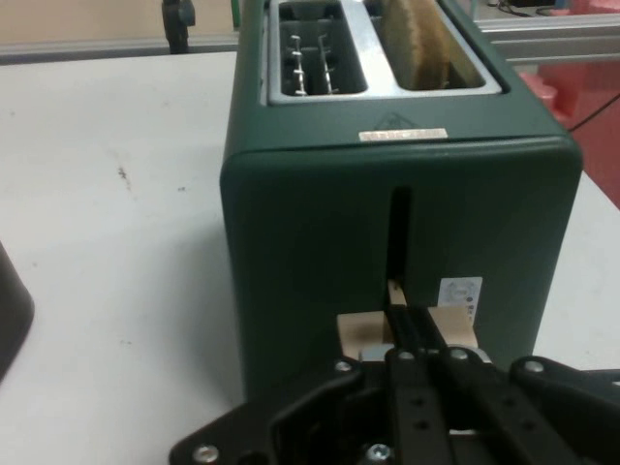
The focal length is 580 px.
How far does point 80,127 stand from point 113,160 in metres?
0.09

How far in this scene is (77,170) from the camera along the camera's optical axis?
524 mm

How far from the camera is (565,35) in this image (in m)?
0.98

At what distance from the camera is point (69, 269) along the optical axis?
1.362 ft

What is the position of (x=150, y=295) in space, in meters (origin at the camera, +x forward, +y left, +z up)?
(0.391, 0.106, -0.043)

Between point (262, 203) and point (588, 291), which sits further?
point (588, 291)

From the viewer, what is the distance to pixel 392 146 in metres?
0.20

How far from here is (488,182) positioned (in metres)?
0.21

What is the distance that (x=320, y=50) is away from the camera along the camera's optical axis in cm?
36.1

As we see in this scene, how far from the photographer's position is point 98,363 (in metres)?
0.35

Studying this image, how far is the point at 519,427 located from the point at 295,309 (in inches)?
5.56

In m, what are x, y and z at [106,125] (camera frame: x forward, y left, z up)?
(0.593, 0.206, 0.107)

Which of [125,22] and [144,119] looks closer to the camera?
[144,119]

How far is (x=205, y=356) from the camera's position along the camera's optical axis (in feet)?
1.14

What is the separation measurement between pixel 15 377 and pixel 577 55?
987 millimetres

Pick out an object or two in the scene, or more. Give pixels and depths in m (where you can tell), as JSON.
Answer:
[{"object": "bread", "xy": [415, 44]}, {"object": "toaster", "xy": [387, 194], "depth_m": 0.209}, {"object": "lever", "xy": [361, 334]}]

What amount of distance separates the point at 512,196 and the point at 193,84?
52.2 centimetres

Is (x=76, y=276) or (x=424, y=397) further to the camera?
(x=76, y=276)
